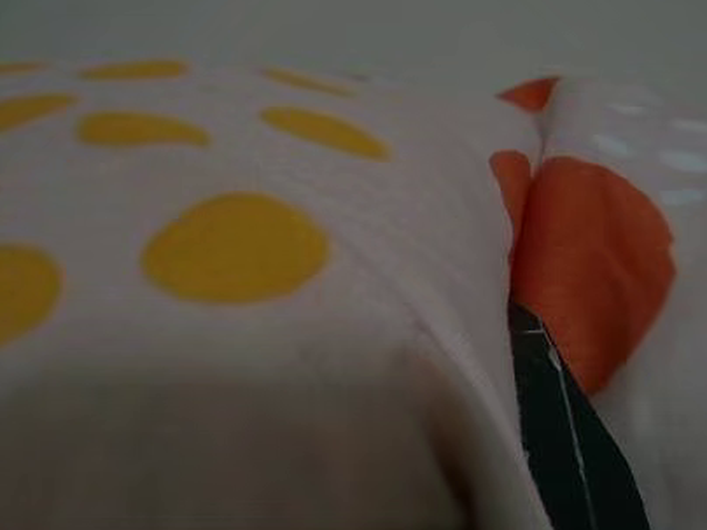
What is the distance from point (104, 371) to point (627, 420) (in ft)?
0.195

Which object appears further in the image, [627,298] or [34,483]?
[627,298]

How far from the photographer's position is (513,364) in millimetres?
77

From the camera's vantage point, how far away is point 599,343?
0.313ft

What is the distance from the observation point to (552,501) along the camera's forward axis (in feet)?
0.218

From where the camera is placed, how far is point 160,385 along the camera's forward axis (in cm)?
6.4

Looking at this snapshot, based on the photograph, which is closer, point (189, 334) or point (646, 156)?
point (189, 334)

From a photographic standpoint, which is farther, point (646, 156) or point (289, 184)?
point (646, 156)

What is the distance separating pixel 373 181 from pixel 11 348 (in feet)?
0.127

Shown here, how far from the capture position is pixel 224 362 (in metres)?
0.065

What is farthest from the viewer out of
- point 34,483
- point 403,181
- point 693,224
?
point 693,224

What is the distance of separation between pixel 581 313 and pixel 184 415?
0.059 meters

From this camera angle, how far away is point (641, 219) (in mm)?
111

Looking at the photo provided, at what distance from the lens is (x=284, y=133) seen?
8.5cm

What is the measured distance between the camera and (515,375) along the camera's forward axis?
76 mm

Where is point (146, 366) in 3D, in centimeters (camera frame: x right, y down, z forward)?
(-1.8, 0.9, 6.5)

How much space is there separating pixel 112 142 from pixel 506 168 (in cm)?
6.6

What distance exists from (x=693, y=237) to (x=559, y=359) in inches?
1.76

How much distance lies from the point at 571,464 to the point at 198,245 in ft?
0.136

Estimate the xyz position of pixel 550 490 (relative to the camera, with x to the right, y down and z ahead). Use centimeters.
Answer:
(1.9, 2.1, 6.7)

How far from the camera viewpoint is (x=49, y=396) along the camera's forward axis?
0.063m

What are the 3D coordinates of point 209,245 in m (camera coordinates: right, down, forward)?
(-0.013, -0.002, 0.068)

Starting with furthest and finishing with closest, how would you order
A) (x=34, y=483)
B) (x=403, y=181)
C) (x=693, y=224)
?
(x=693, y=224)
(x=403, y=181)
(x=34, y=483)
